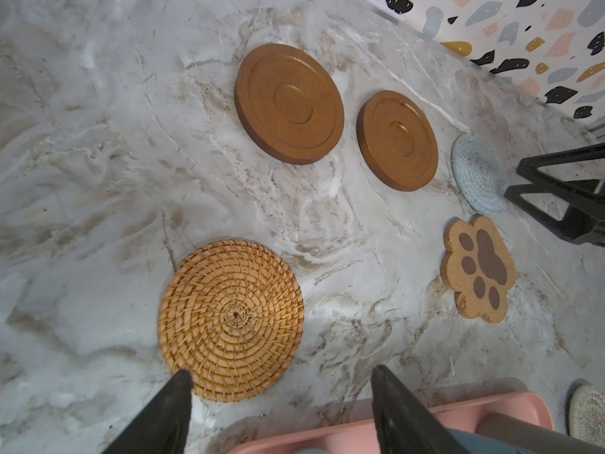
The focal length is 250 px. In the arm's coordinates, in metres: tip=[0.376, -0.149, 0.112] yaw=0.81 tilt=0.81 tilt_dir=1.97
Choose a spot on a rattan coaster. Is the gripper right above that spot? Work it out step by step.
Rattan coaster: at (230, 313)
Spot straight below the gripper: (228, 345)
Error right in the picture ≈ 0.001 m
Error up in the picture ≈ 0.021 m
Picture right, in the arm's axes = (cos(yaw), sin(yaw)) = (cos(0.81), sin(0.81)) = (0.689, 0.724)
Picture up, in the arm's axes = (-sin(yaw), cos(yaw)) = (-0.724, 0.689)
Move = error right × picture right + error up × picture up = 0.001 × (0.689, 0.724) + 0.021 × (-0.724, 0.689) = (-0.015, 0.015) m
Goal = tip + move = (0.376, -0.149) + (-0.015, 0.015) = (0.361, -0.134) m
Length of the move = √((-0.015)² + 0.015²) = 0.021 m
Lined up (within 0.02 m)? 0.021 ≥ 0.02, so no
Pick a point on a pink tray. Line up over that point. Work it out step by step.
Pink tray: at (344, 439)
Spot straight below the gripper: (228, 345)
Error right in the picture ≈ 0.095 m
Error up in the picture ≈ -0.070 m
Picture right, in the arm's axes = (cos(yaw), sin(yaw)) = (cos(0.81), sin(0.81)) = (0.689, 0.724)
Picture up, in the arm's axes = (-sin(yaw), cos(yaw)) = (-0.724, 0.689)
Move = error right × picture right + error up × picture up = 0.095 × (0.689, 0.724) + (-0.070) × (-0.724, 0.689) = (0.116, 0.021) m
Goal = tip + move = (0.376, -0.149) + (0.116, 0.021) = (0.492, -0.128) m
Length of the move = √(0.116² + 0.021²) = 0.118 m
Lined up to begin with (within 0.02 m)? 0.118 ≥ 0.02, so no
